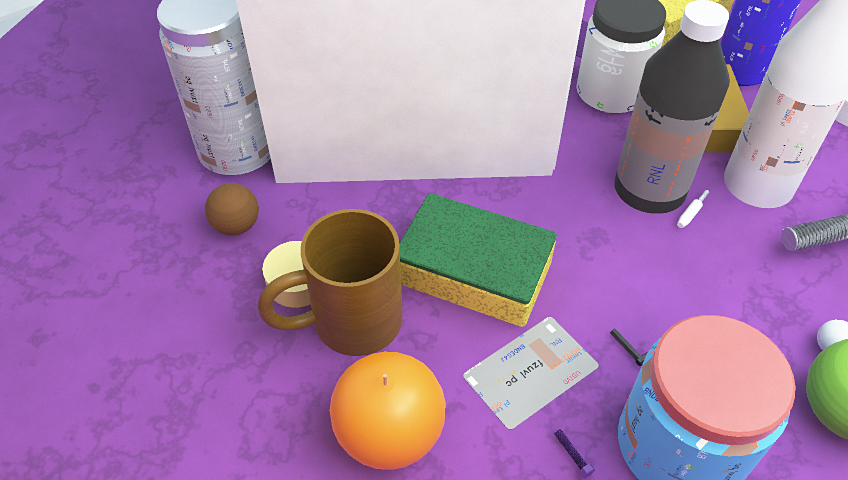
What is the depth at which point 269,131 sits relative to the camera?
643 millimetres

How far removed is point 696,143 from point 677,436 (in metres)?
0.249

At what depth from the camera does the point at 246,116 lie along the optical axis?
647 mm

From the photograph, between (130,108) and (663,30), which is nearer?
(663,30)

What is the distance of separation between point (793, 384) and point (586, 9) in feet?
1.689

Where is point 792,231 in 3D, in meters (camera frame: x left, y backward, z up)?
(-0.285, -0.612, 0.007)

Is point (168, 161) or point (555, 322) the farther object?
point (168, 161)

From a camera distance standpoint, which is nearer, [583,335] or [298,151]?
[583,335]

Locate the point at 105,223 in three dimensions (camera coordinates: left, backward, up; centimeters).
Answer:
(26.7, -66.3, 1.4)

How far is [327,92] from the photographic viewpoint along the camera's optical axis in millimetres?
613

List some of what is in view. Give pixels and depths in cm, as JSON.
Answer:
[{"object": "ball", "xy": [231, 209], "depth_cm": 62.3}, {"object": "sponge", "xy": [476, 258], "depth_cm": 59.2}]

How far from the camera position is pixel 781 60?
580 millimetres

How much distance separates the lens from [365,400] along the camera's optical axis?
48.6 centimetres

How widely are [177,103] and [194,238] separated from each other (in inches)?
6.77

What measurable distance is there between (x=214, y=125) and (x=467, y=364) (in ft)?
0.922

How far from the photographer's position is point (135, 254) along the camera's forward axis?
0.642 m

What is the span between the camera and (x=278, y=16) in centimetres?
55.7

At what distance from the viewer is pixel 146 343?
59.0 centimetres
